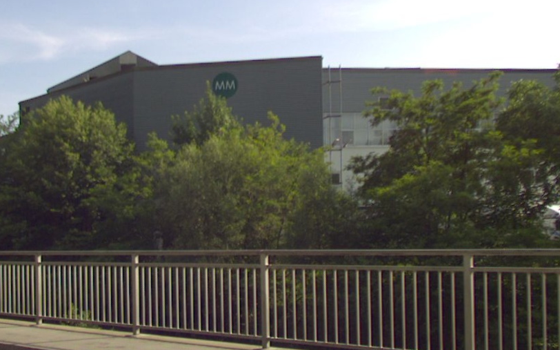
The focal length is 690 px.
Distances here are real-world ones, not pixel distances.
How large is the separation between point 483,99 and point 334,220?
835 cm

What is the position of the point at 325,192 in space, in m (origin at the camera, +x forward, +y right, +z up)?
(32.88, 2.05, -0.82)

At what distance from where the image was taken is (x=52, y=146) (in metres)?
47.5

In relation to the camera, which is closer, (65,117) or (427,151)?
(427,151)

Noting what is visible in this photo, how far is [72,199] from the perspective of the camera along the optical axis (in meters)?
45.7

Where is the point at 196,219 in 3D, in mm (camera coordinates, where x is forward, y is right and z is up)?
(37121, -4554, -2337)

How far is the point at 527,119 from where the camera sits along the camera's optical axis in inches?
1349

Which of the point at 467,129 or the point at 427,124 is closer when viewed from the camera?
the point at 427,124

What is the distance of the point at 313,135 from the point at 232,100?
22.5 ft

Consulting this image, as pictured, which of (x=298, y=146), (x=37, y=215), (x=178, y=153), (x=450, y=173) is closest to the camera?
(x=450, y=173)

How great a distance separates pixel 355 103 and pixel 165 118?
15795 mm

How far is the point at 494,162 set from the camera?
36228 mm

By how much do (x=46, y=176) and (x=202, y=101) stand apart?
14.2 metres

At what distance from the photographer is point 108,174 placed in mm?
44311

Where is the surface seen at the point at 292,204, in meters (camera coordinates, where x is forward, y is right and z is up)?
(36.74, 0.56, -1.51)

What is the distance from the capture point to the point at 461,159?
36.0 meters

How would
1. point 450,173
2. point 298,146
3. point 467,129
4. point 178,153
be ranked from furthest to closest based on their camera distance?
point 178,153 > point 298,146 > point 467,129 > point 450,173

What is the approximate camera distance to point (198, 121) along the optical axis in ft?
152

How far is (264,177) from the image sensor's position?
34.9m

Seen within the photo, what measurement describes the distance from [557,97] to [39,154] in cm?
3211

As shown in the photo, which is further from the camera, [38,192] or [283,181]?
[38,192]

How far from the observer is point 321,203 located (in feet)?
108

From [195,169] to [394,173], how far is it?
10.2 meters
